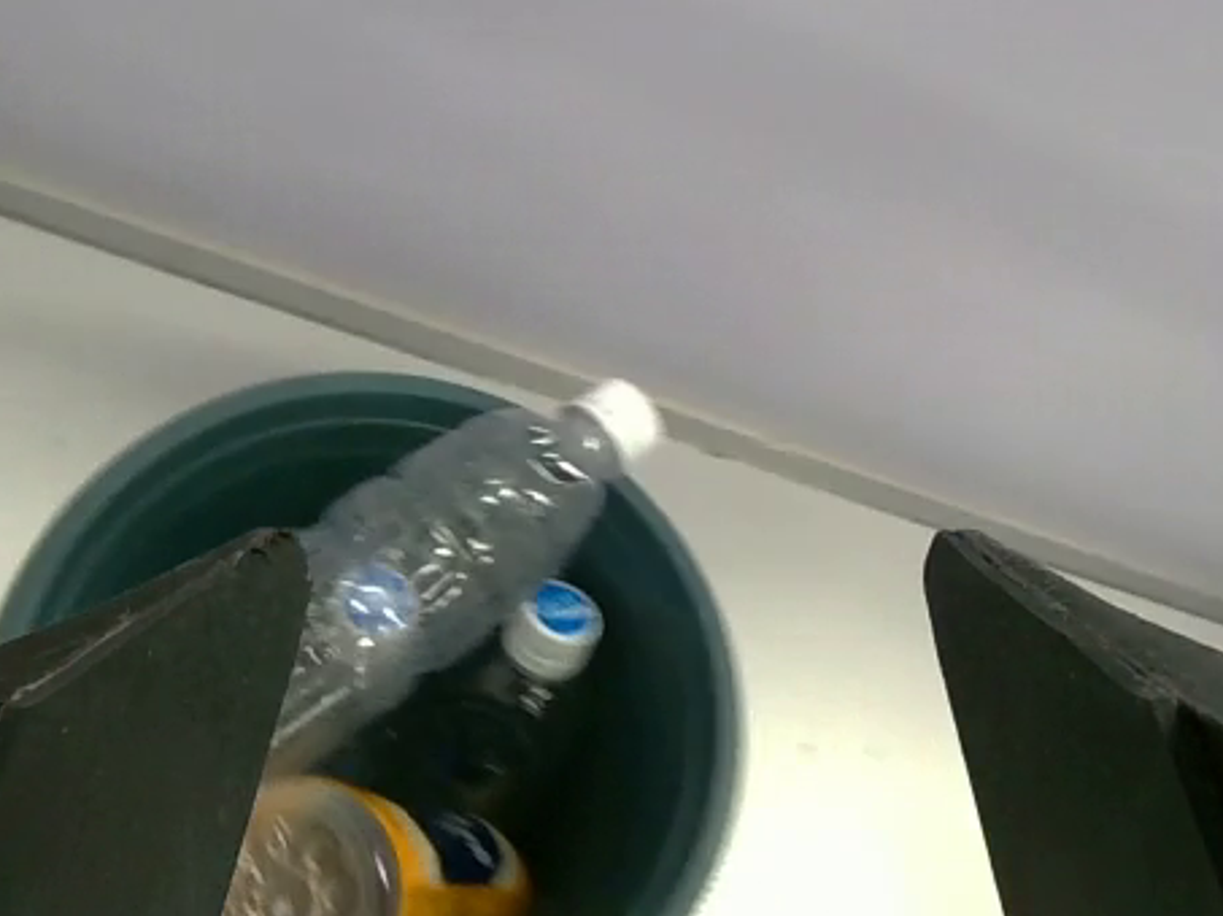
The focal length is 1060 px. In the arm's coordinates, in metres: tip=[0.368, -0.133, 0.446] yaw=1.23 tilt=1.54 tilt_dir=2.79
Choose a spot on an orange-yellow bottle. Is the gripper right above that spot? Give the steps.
Orange-yellow bottle: at (363, 906)
Going straight down, the gripper lands at: (393, 866)
Offset right in the image ≈ -0.006 m
Offset up in the image ≈ -0.010 m
Image right, in the arm's axes = (cos(yaw), sin(yaw)) = (cos(1.23), sin(1.23)) = (0.334, 0.942)
Image up, in the arm's axes = (-sin(yaw), cos(yaw)) = (-0.942, 0.334)
Move = offset right × image right + offset up × image up = -0.006 × (0.334, 0.942) + (-0.010) × (-0.942, 0.334) = (0.007, -0.009) m
Target = tip + move = (0.368, -0.133) + (0.007, -0.009) = (0.375, -0.142) m
Length of the move = √(0.007² + (-0.009)²) = 0.011 m
Lined up (within 0.02 m)? 0.011 < 0.02, so yes
